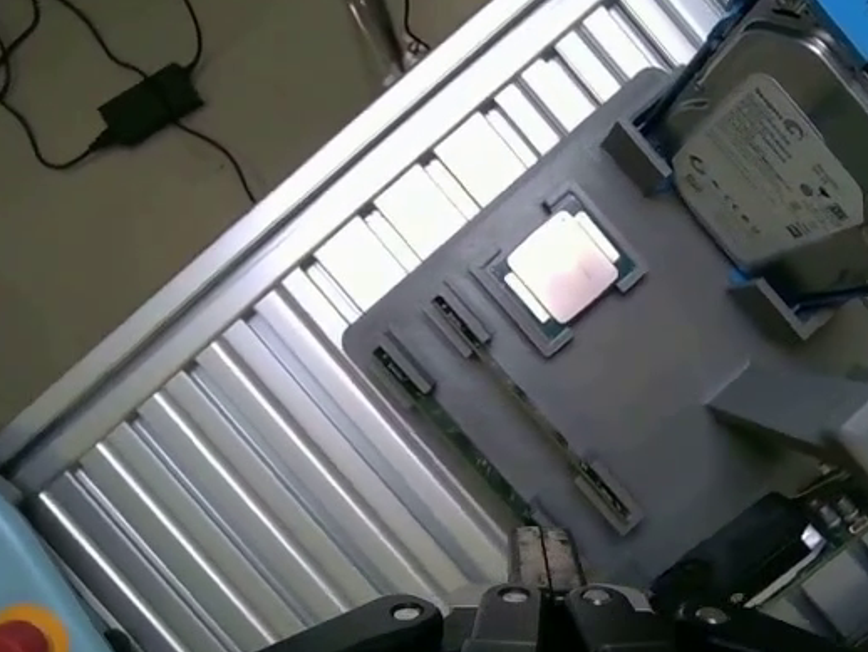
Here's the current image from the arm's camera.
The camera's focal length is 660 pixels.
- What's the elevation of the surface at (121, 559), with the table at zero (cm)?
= 0.0
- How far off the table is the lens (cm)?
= 33.3
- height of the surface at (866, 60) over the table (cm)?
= 16.4
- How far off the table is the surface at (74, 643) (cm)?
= 4.3
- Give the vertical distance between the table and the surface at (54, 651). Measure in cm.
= 4.5
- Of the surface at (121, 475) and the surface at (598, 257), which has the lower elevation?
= surface at (121, 475)
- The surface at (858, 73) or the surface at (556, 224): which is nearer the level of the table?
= surface at (556, 224)
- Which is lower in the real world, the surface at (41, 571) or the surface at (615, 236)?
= surface at (615, 236)
